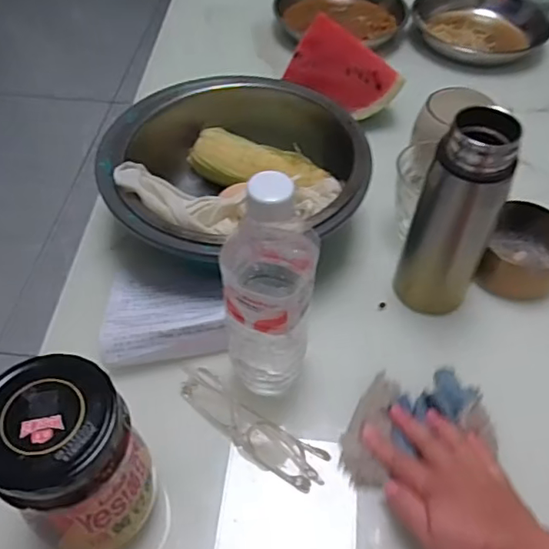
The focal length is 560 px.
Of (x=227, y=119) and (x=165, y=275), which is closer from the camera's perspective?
(x=165, y=275)

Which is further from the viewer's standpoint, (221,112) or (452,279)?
(221,112)

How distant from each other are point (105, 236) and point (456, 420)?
0.406 metres

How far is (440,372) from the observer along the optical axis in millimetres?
514

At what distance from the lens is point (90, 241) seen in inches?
24.42

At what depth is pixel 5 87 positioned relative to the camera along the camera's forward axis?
1.804 metres

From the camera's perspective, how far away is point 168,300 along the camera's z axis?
0.541 m

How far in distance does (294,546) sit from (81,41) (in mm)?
1865

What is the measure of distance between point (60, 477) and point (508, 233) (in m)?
0.523

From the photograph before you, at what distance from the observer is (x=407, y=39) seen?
86.4 cm

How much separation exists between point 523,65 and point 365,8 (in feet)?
0.845

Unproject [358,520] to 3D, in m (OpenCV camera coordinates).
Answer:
(0.066, 0.191, 0.437)

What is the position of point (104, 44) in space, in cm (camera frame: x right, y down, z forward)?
(-55.8, -75.2, 184.1)

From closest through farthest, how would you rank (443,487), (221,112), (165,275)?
(443,487) < (165,275) < (221,112)

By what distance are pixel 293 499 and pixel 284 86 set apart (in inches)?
15.99

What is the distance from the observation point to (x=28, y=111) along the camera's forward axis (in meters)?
1.714

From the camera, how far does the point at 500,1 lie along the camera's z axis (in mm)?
857

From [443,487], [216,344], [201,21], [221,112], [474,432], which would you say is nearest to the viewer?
[443,487]

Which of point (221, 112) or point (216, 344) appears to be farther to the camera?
point (221, 112)

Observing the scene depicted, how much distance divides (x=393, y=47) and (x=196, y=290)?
1.862 ft

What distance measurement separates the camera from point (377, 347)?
53.6 cm

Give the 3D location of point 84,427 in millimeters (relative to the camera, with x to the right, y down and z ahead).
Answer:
(-109, 88, 323)

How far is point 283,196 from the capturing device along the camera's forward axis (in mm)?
341
